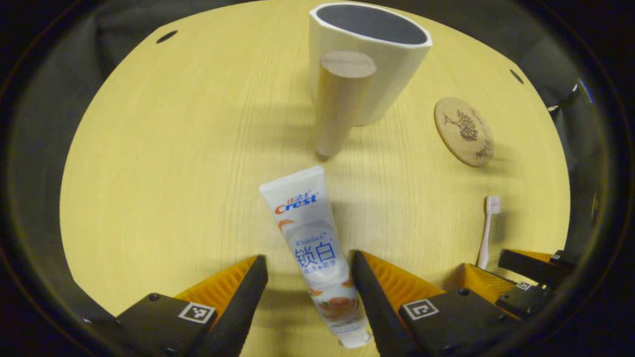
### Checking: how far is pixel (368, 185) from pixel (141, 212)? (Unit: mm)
206 mm

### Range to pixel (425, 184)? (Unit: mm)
156 mm

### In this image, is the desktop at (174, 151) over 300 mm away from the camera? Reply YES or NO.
NO

